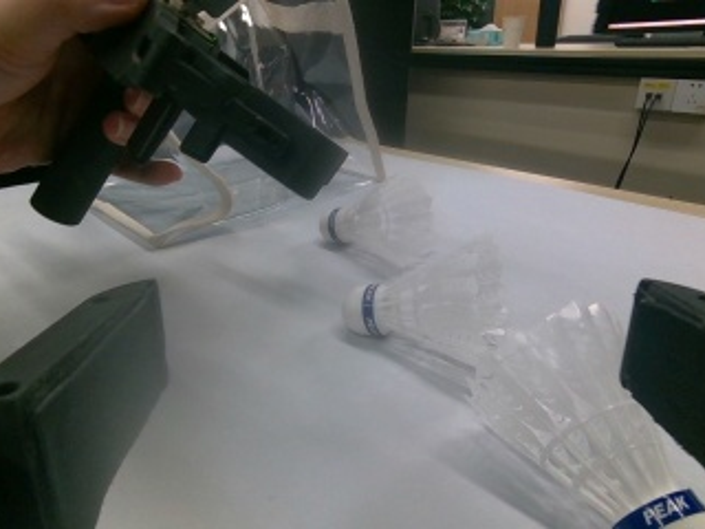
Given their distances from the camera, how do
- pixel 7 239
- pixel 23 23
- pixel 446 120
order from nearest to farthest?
pixel 23 23, pixel 7 239, pixel 446 120

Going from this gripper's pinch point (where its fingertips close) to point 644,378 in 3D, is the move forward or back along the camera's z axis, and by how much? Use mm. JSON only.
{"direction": "back", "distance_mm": 23}

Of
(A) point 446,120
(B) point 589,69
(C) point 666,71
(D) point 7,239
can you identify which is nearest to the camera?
(D) point 7,239

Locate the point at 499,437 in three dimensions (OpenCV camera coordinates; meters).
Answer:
(0.056, 0.066, 0.184)

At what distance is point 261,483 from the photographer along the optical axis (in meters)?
0.168

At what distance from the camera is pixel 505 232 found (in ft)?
1.198

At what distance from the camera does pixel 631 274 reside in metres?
0.300

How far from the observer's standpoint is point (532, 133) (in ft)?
5.162

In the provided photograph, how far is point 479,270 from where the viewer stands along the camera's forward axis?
0.201 meters

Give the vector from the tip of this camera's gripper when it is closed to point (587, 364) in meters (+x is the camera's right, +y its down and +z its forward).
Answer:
(0.065, 0.025, 0.038)

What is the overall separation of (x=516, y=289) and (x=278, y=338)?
0.144m

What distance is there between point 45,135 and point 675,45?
1.689 m

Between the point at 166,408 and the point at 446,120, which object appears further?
the point at 446,120

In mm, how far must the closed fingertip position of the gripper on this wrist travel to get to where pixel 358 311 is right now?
126

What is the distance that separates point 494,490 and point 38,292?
28.8cm

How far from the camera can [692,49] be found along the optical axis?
1.206 meters

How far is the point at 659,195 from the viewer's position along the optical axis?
54.57 inches

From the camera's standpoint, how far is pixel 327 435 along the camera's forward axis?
0.188 m

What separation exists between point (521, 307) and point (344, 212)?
0.450ft

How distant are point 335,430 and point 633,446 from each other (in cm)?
10.2

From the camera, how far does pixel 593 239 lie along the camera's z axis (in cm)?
34.9

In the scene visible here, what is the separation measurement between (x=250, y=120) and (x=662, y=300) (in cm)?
13.2

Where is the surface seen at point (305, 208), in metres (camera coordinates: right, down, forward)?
(-0.042, -0.050, 0.423)

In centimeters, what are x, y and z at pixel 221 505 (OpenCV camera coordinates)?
(-4.4, 8.2, 16.1)

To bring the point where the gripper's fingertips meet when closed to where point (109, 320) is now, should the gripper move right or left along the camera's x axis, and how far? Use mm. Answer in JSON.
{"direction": "left", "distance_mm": 44}

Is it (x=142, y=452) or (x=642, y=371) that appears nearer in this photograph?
(x=642, y=371)

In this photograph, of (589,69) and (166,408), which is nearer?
(166,408)
